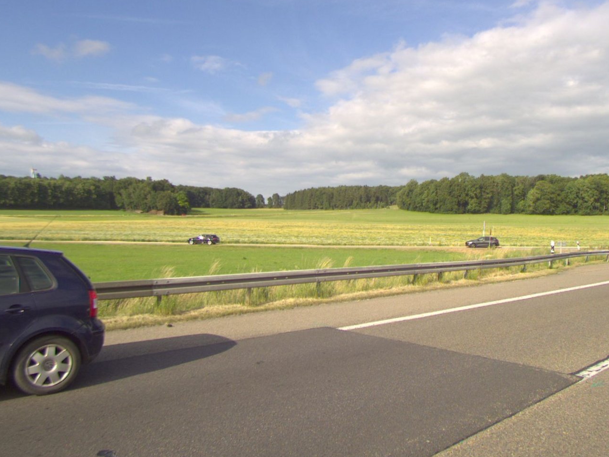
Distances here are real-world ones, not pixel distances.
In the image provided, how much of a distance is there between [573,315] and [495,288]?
16.1ft

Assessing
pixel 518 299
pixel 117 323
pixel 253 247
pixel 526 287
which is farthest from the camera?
pixel 253 247

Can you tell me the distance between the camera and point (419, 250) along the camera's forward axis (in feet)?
196

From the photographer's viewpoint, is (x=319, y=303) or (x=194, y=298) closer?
(x=319, y=303)

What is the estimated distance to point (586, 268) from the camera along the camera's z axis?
21982 mm

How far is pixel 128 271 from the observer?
34433 mm

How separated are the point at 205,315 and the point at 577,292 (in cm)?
1017

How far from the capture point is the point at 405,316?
30.0 feet

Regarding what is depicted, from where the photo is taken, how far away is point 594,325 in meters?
7.72

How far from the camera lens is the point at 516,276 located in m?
17.0

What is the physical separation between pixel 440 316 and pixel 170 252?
51.8m

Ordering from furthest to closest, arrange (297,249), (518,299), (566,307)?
(297,249) → (518,299) → (566,307)

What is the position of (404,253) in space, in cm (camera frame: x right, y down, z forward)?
(1206, 284, 5596)

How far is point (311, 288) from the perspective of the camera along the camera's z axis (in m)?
11.7

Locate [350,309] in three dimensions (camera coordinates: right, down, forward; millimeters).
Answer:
(978, 1647, 9893)

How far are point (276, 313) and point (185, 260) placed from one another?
3664 centimetres

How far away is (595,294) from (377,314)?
7.02 m

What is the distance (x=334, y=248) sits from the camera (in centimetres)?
6245

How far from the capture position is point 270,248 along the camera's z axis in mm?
64201

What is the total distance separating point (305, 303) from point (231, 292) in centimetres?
168

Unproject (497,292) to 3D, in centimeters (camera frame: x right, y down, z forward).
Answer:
(537, 171, 1283)

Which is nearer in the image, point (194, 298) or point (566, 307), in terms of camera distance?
point (566, 307)

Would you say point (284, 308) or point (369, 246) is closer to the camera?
point (284, 308)
